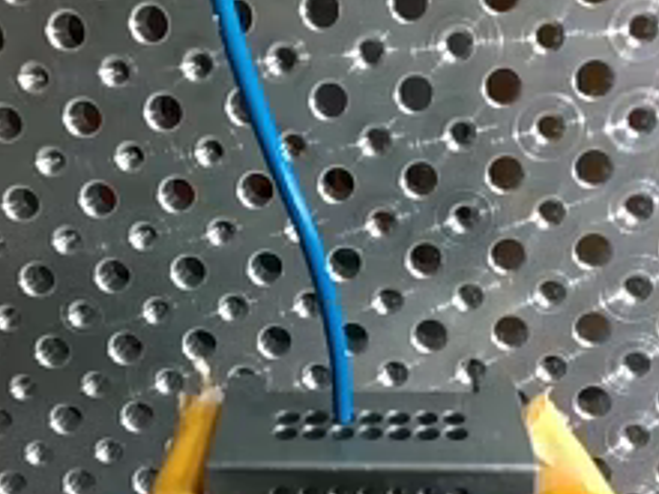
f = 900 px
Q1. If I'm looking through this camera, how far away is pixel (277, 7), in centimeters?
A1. 20.9 centimeters

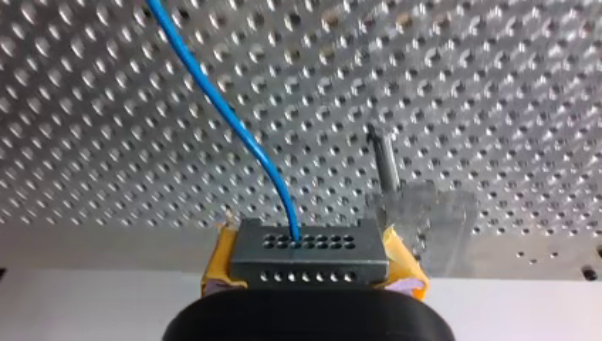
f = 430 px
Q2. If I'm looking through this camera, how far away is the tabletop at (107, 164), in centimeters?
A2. 31.0 centimeters

